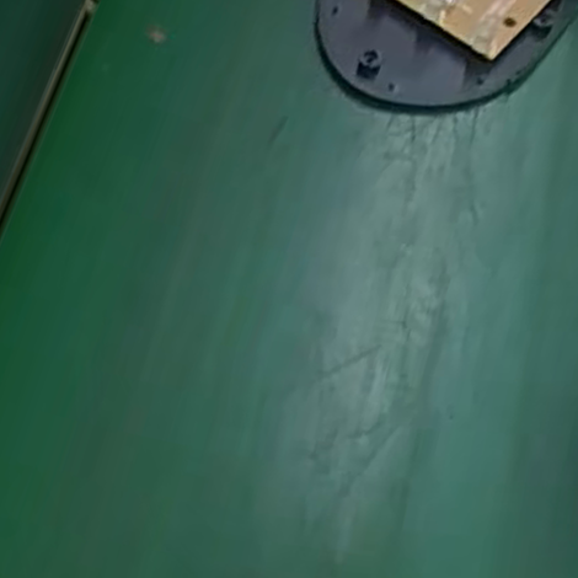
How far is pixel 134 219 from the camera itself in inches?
10.26

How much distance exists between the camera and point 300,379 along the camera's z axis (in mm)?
244

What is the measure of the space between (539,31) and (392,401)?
120 millimetres

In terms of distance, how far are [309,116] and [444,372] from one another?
0.083 m

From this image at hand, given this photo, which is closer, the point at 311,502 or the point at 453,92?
the point at 311,502

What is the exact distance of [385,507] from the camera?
0.234m

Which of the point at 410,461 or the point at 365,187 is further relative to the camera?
the point at 365,187

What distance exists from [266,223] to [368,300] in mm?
34

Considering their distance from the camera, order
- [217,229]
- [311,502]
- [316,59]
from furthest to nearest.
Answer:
[316,59], [217,229], [311,502]

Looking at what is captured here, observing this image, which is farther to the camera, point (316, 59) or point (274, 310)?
point (316, 59)

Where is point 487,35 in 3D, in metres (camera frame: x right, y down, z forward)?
(0.056, -0.072, 0.278)

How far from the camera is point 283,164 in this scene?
10.72 inches

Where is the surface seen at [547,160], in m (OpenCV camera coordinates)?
(0.072, -0.036, 0.275)

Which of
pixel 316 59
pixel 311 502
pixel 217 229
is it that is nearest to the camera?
pixel 311 502

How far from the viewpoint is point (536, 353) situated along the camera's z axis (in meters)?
0.251

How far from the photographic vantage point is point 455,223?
26.5 centimetres

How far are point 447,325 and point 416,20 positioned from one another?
95mm

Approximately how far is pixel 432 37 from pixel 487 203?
0.054 metres

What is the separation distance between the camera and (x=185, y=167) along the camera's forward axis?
0.266 metres

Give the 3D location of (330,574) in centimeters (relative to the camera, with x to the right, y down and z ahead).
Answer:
(0.9, 6.6, 22.8)

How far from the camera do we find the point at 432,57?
0.926ft

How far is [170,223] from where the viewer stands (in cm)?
25.9

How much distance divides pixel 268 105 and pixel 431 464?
0.110 m
